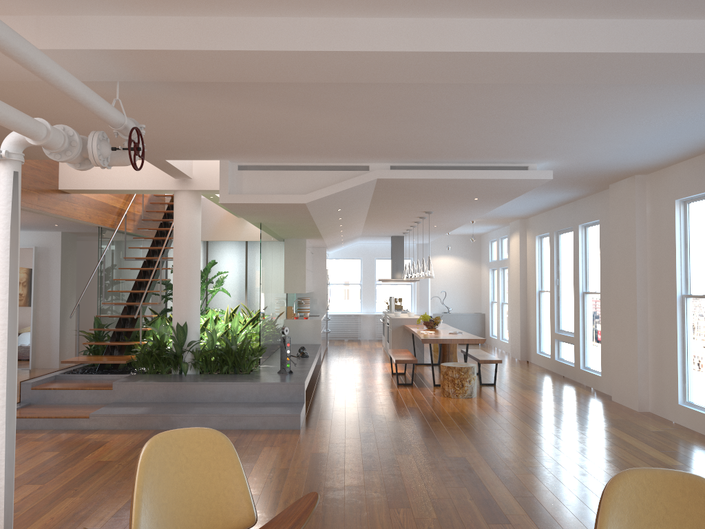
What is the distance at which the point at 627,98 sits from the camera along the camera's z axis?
4145 millimetres

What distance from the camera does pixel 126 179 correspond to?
7.34 m

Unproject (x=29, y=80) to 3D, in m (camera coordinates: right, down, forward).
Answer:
(-1.88, -1.08, 3.56)

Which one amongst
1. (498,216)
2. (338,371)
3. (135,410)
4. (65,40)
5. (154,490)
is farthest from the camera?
(498,216)

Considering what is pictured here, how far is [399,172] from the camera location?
6251 millimetres

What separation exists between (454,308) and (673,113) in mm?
11315

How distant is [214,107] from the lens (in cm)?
437

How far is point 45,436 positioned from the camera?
5.77 m

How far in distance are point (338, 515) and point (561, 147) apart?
12.4ft

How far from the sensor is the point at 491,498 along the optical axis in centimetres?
411

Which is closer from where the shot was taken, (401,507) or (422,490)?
(401,507)

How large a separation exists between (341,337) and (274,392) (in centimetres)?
945

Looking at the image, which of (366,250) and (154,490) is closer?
(154,490)

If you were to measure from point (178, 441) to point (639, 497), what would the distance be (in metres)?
2.01

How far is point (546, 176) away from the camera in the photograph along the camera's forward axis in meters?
6.26

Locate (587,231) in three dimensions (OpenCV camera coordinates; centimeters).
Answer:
(347, -48, 902)

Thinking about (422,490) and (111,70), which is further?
(422,490)

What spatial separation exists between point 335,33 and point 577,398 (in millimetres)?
6212

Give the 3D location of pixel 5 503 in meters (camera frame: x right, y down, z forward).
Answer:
(-1.90, 1.31, 3.35)

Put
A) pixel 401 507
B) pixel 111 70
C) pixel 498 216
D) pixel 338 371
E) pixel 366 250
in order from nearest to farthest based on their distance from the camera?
pixel 111 70
pixel 401 507
pixel 338 371
pixel 498 216
pixel 366 250

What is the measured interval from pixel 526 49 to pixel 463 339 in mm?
5665

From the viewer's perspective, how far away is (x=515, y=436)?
19.0ft

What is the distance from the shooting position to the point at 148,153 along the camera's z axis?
5.91m
